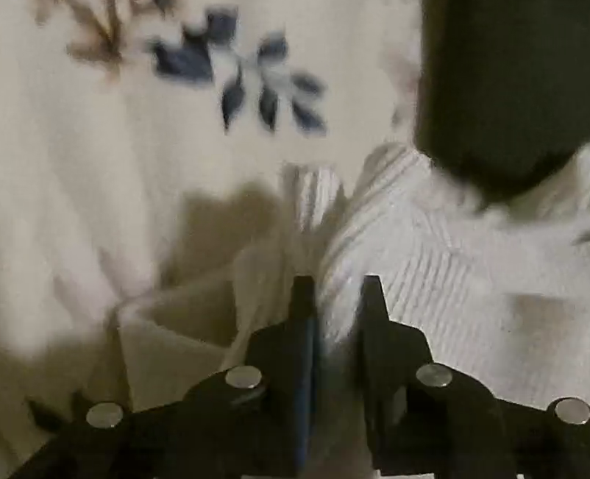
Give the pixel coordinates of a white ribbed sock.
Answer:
(447, 275)

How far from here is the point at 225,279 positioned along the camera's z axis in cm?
17.5

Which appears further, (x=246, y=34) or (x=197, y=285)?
(x=246, y=34)

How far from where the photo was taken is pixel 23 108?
0.156 meters

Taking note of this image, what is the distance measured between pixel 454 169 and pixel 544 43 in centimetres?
11.3

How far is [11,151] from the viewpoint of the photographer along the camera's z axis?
153 millimetres

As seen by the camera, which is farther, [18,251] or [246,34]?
[246,34]

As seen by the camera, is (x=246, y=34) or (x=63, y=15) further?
(x=246, y=34)

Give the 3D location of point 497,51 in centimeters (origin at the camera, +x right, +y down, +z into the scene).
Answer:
(11.7, -10.6, 22.7)

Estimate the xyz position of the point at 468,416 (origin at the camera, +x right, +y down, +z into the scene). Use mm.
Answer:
(28, 30, 67)

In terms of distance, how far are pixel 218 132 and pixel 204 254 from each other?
5.3cm

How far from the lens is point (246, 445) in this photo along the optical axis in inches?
2.76

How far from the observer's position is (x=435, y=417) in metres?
0.073

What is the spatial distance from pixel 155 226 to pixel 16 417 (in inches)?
3.77

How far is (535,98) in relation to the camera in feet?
0.741

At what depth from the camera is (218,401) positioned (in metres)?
0.076

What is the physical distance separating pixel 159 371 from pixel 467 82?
0.207 metres

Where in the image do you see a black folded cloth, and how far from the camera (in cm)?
(535, 54), 23.1 cm

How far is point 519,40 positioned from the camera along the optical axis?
0.753 feet
